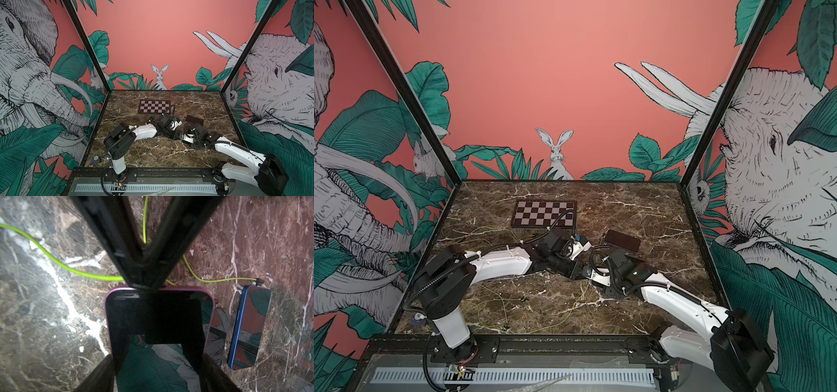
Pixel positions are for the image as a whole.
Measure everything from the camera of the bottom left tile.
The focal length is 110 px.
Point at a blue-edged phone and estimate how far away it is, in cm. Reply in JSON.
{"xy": [250, 328], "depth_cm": 20.2}
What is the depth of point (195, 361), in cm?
8.4
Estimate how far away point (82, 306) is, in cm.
11.8
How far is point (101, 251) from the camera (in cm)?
11.5
